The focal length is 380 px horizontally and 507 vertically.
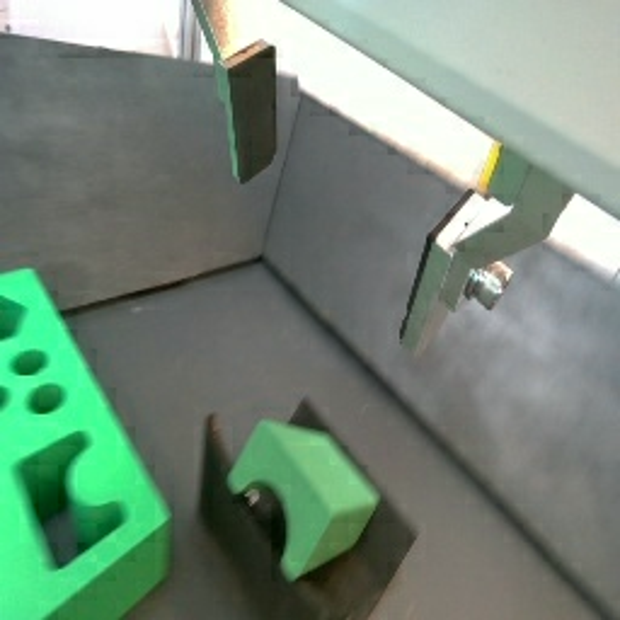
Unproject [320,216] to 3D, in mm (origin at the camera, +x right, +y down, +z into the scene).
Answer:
(24, -97, 516)

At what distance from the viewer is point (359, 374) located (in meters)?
0.43

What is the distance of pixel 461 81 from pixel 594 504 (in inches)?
14.83

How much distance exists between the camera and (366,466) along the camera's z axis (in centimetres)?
34.7

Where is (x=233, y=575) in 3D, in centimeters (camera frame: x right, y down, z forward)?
(-4.7, 13.4, 25.6)

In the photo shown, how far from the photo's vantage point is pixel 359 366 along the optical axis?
1.441 feet

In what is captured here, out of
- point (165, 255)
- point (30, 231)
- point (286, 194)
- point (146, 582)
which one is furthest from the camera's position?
point (286, 194)

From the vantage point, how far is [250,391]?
372 millimetres

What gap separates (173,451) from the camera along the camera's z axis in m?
0.31

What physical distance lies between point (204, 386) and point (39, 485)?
148 millimetres

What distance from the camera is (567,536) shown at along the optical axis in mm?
326

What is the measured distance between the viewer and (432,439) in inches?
15.38

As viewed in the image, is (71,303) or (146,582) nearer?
(146,582)

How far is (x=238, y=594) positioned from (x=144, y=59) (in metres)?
0.44

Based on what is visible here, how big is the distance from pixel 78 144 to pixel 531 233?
43.0cm

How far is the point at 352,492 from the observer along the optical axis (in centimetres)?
24.5

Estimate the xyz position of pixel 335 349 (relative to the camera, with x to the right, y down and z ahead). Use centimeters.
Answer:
(3.8, 3.3, 44.9)

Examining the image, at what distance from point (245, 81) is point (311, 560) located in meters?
0.18

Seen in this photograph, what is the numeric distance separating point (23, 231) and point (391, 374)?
380 mm

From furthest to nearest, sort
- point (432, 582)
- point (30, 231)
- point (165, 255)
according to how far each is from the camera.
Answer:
point (165, 255) > point (30, 231) > point (432, 582)

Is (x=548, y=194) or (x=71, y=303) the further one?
(x=71, y=303)

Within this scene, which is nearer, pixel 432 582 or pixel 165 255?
pixel 432 582

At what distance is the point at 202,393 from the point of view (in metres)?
0.35
